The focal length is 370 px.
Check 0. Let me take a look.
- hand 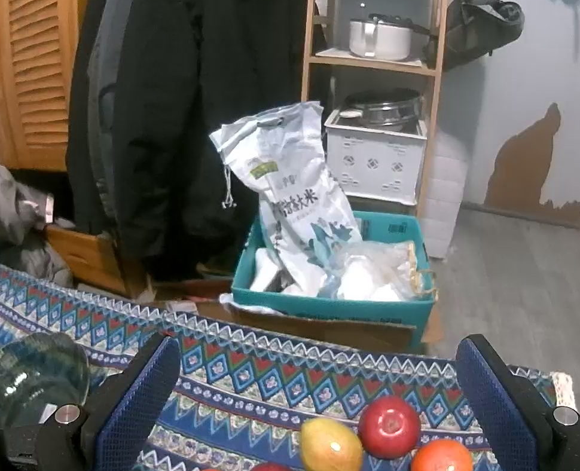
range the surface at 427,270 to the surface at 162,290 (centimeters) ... 70.9
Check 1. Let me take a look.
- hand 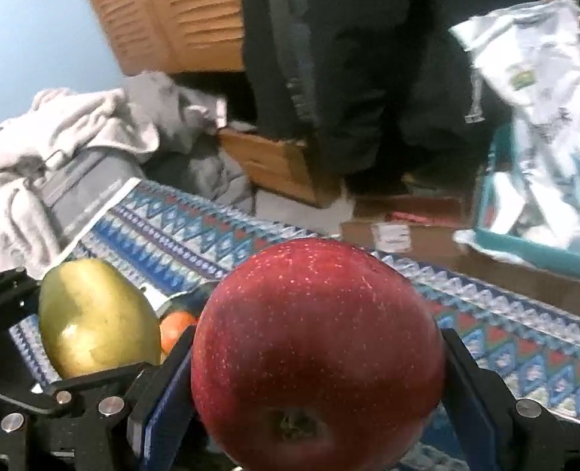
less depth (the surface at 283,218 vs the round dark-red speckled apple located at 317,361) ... round dark-red speckled apple located at 317,361
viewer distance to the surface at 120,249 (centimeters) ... 58.8
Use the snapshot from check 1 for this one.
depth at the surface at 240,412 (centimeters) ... 8.2
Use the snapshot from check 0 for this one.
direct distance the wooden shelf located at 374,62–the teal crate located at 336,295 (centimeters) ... 48.6
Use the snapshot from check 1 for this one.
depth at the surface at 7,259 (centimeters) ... 54.5
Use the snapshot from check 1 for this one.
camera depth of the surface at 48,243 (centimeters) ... 59.5
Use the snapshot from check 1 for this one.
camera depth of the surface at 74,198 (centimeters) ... 63.7
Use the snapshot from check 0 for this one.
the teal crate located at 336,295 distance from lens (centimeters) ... 62.9
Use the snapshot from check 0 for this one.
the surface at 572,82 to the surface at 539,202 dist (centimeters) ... 60.0
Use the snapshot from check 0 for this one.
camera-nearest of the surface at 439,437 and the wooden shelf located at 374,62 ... surface at 439,437
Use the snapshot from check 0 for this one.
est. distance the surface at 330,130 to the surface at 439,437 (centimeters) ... 61.8
